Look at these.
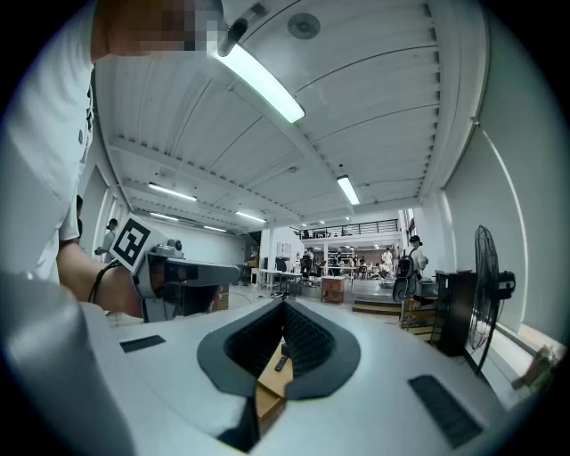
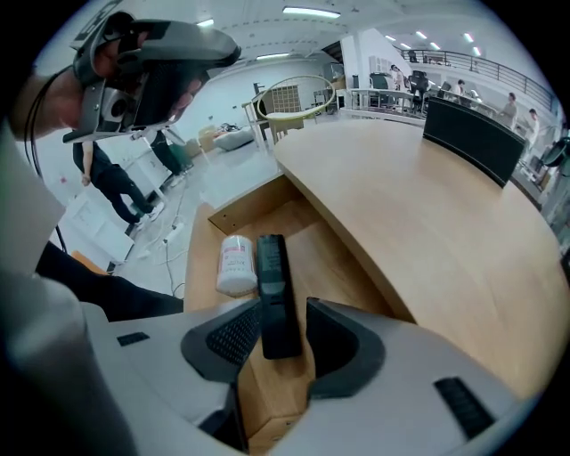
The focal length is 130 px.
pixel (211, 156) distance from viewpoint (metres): 2.5
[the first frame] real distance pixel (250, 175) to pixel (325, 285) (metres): 3.6
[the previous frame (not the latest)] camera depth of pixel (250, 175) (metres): 2.6
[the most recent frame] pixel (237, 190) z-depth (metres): 1.1
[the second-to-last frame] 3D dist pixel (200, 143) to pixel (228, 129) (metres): 0.6
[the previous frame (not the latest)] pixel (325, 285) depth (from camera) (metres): 3.8
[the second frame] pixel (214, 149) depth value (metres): 2.9
